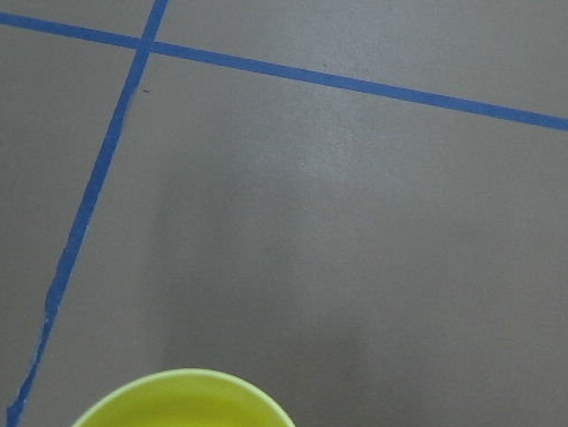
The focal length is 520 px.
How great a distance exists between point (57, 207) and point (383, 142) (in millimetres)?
225

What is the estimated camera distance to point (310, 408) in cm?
30.6

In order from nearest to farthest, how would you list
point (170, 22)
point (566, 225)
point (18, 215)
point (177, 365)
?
point (177, 365) → point (18, 215) → point (566, 225) → point (170, 22)

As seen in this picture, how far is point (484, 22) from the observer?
0.415 metres

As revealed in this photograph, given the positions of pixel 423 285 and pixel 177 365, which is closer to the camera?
pixel 177 365

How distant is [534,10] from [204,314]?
1.149 ft

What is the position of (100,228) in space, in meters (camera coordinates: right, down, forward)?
(-0.118, 0.010, 0.331)

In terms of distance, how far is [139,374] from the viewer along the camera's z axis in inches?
11.95

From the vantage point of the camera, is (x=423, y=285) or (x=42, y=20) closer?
(x=423, y=285)

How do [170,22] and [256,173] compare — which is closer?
[256,173]

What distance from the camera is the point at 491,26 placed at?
41.3 cm

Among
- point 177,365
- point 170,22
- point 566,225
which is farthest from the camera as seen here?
point 170,22

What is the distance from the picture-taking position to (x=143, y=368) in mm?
304

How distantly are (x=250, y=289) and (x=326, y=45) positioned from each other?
7.64 inches

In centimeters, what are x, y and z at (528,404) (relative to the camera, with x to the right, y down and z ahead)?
(14.5, 11.4, 31.8)

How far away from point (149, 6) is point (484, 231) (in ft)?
0.965

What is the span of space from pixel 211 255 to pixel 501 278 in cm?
18.8

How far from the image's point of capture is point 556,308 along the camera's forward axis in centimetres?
34.0

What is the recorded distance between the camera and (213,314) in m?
0.319

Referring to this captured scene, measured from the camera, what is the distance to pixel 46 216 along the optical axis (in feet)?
1.084

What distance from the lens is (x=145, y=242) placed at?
0.330 m

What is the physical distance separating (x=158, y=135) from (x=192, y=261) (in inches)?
3.67

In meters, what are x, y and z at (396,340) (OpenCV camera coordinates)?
(0.069, 0.077, 0.324)
